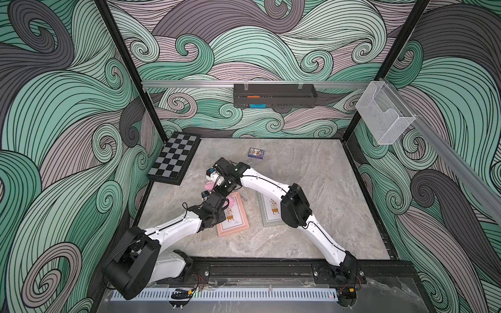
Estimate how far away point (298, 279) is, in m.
0.73
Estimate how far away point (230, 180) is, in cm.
71.6
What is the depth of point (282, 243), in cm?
82.7
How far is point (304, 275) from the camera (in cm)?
75.8
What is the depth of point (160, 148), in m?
1.23
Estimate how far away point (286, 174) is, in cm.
107.1
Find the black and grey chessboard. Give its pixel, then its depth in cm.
(170, 167), 104.6 cm
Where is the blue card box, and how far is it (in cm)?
(253, 153), 114.0 cm
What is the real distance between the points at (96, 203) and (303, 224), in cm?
75.6
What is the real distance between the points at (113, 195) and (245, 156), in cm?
67.9
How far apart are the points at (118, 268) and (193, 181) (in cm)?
62.0
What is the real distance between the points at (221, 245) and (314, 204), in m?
0.49
